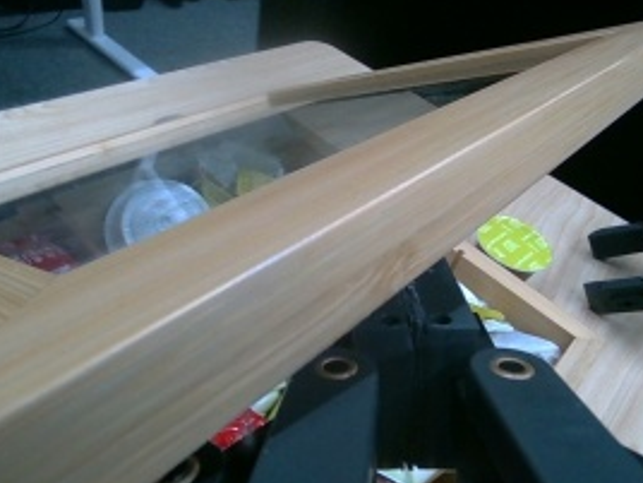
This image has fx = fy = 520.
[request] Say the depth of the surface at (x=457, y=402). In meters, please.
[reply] 0.078m.
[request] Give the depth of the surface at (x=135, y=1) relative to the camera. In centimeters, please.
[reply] 215.6cm.
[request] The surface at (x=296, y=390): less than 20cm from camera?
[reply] Yes.
